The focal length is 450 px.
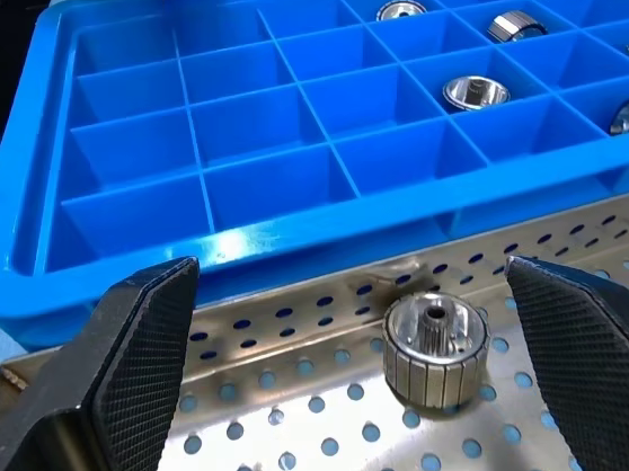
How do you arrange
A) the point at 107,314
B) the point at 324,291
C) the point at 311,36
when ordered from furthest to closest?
the point at 311,36 > the point at 324,291 > the point at 107,314

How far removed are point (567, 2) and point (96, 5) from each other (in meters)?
0.302

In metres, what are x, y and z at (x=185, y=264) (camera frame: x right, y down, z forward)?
(-0.028, 0.006, 0.096)

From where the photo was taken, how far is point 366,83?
23.3 centimetres

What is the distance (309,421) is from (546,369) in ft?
0.298

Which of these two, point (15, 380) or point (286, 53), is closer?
point (15, 380)

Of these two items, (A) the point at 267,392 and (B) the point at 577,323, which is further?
(A) the point at 267,392

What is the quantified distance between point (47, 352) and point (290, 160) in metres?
0.112

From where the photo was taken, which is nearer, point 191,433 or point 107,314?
point 107,314

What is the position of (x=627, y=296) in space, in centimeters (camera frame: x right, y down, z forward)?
(5.2, 1.0, 7.5)

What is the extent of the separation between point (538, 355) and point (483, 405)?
0.077m

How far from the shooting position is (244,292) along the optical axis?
0.140 m

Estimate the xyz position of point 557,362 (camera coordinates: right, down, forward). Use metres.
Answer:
(0.045, 0.024, 0.084)

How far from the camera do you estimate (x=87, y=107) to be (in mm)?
232

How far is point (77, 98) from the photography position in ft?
0.728

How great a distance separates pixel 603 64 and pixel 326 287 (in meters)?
0.210

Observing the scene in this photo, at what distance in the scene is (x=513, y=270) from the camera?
0.100 meters

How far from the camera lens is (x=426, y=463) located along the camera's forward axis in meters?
0.146

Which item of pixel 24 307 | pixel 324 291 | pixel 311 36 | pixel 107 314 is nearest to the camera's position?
pixel 107 314

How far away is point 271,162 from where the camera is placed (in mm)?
184

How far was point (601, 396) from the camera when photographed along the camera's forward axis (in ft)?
0.233

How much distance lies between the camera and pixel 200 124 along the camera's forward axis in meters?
0.217

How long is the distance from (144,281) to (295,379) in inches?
3.88
